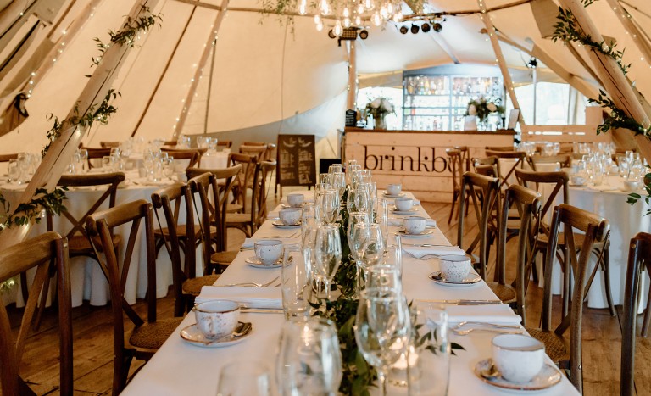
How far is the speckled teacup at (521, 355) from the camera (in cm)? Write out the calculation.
Opposite edges: (492, 358), (544, 358)
Physical size: about 10.1 cm
Apparent size = 544 - 492 = 52 px
Focal length: about 660 px
Distance from the camera = focal length * physical size / apparent size = 660 * 10.1 / 52 = 128.2 cm
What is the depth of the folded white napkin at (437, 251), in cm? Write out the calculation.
Opposite edges: (404, 252), (464, 251)
Physical size: about 22.7 cm
Apparent size = sqrt((464 - 404)^2 + (252 - 251)^2) = 60 px
Distance from the camera = focal length * physical size / apparent size = 660 * 22.7 / 60 = 249.7 cm
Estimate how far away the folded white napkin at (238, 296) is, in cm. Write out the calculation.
Opposite edges: (195, 298), (282, 299)
Physical size: about 24.3 cm
Apparent size = sqrt((282 - 195)^2 + (299 - 298)^2) = 87 px
Distance from the camera = focal length * physical size / apparent size = 660 * 24.3 / 87 = 184.3 cm
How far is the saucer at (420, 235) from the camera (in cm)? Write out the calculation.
Opposite edges: (397, 232), (433, 232)
Physical size: about 15.6 cm
Apparent size = 433 - 397 = 36 px
Distance from the camera = focal length * physical size / apparent size = 660 * 15.6 / 36 = 286.0 cm
